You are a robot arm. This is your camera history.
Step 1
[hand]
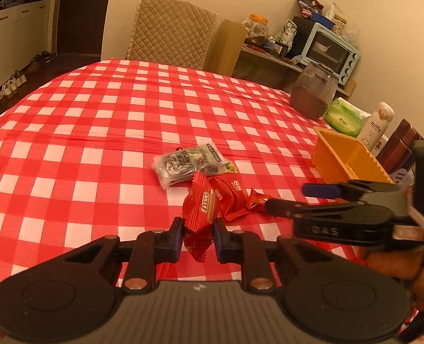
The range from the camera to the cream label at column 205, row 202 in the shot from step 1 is 0.149 metres.
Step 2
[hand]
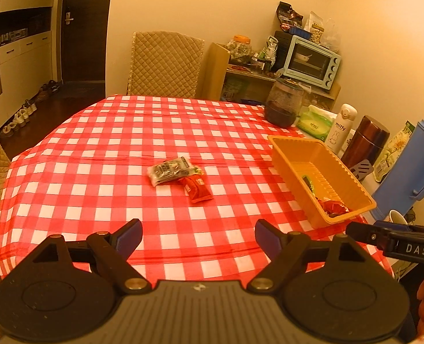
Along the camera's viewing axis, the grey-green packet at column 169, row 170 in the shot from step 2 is 0.406 metres out.
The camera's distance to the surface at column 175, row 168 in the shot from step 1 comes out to 0.252 metres.
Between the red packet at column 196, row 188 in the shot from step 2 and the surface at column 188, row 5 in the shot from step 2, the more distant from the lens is the surface at column 188, row 5 in the shot from step 2.
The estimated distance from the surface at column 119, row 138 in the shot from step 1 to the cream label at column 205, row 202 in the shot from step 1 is 0.197 metres.
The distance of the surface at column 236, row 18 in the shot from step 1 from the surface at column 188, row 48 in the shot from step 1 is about 0.419 metres.
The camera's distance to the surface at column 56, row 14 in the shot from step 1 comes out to 1.650 metres.
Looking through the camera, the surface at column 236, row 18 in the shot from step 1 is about 1.098 metres away.
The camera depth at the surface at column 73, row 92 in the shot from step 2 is 2.262 metres.
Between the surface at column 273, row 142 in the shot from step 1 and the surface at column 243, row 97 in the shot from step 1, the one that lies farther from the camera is the surface at column 243, row 97 in the shot from step 1.
